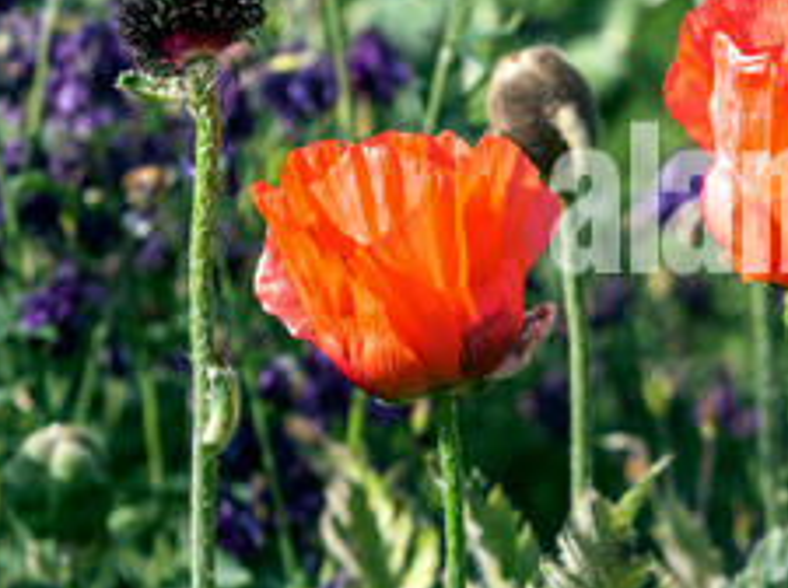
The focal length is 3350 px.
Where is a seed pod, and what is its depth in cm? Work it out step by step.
Location: (541, 106)
Edge pixels: (513, 54), (565, 152)
Span in the image = sqrt((565 - 513)^2 + (152 - 54)^2) = 111 px
Physical span ≈ 3.4 cm
Depth = focal length * physical span / span in the image = 3350 * 3.4 / 111 = 102.6 cm
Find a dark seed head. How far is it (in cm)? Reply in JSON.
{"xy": [187, 15], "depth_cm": 87.0}
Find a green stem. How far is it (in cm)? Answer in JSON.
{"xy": [201, 404], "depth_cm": 91.4}
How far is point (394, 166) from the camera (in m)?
0.87
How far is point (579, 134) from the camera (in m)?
1.03
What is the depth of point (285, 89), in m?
1.33
